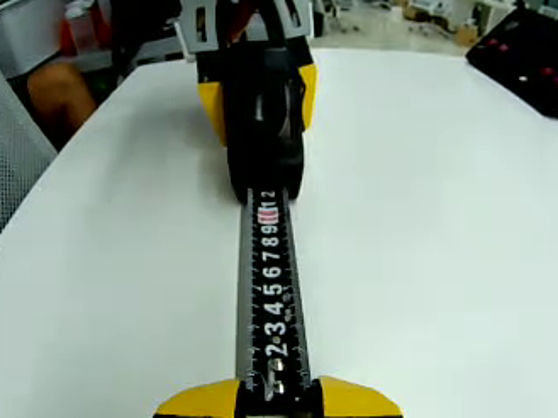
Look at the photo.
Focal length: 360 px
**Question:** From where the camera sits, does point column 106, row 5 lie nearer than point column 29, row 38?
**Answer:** no

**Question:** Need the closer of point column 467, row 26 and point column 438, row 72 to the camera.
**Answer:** point column 438, row 72

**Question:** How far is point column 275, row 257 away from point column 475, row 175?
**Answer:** ~17.4cm

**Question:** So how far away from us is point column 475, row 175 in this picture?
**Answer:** ~24.1cm

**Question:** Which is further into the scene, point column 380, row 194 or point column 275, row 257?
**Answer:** point column 380, row 194

